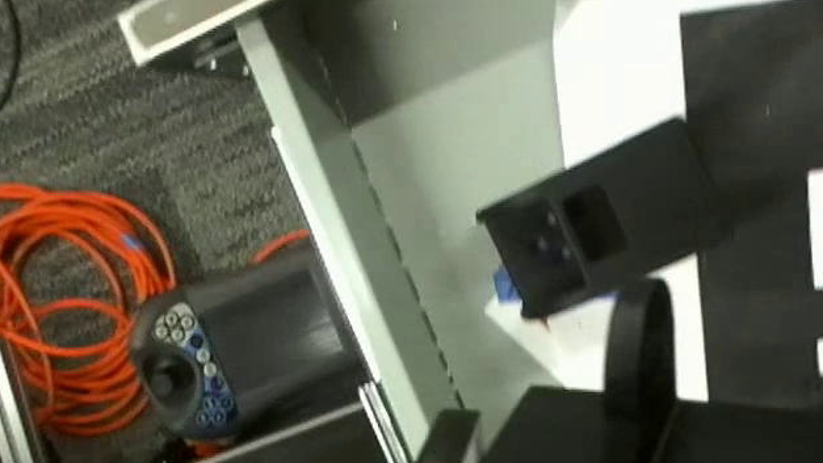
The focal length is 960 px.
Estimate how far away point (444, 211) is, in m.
0.385
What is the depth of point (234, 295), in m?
1.101
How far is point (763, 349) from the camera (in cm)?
36.7
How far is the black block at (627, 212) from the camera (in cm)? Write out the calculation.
Physical size ≈ 7.8 cm
Edges: (506, 270), (704, 176)
Apparent size = √((704 - 506)² + (270 - 176)²) = 219 px
Depth = focal length × physical size / apparent size = 960 × 7.8 / 219 = 34.2 cm
